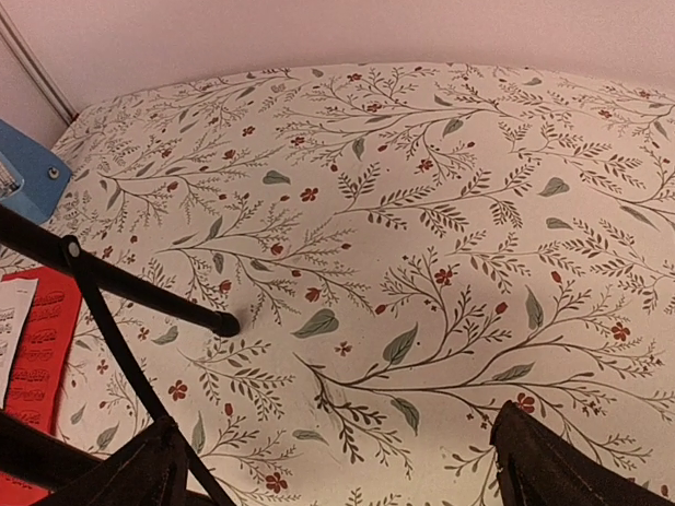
Input: whats closer to the camera the spot at pixel (295, 289) or the spot at pixel (435, 446)
Output: the spot at pixel (435, 446)
Input: the spot at pixel (498, 49) further than 90 centimetres from cam
Return a boolean.
Output: false
Input: How far are the spot at pixel (136, 315) and the spot at pixel (653, 232) from each other? Roughly is fine. Spell it out.
Output: forty-six centimetres
